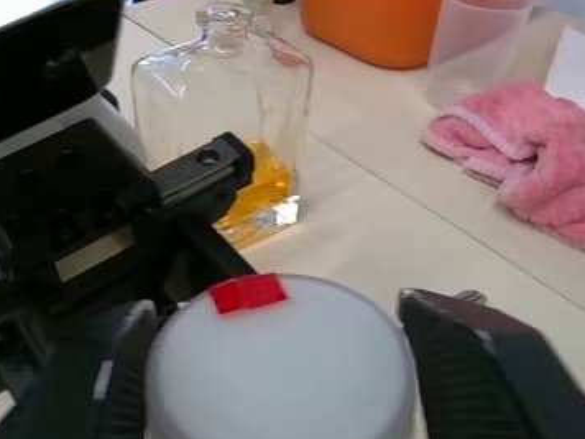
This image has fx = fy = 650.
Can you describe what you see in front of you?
A pale surface holds a clear glass bottle with some amber liquid, a pink cloth, a translucent cup and an orange container, with black gripper parts and a rounded white object with a red patch in the foreground.
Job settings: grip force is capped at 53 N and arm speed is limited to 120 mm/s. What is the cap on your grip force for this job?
53 N
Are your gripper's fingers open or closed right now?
Open, spread wide apart.
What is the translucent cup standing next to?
The translucent cup is next to the orange container.
Is the distance from the camera to pixel 497,99 smaller than the distance from the camera to the cloth near 554,160? (yes/no)
No.
which one closer to camera, pixel 554,252 or the square bottle near 227,110?
It looks like the square bottle near 227,110 is nearer.
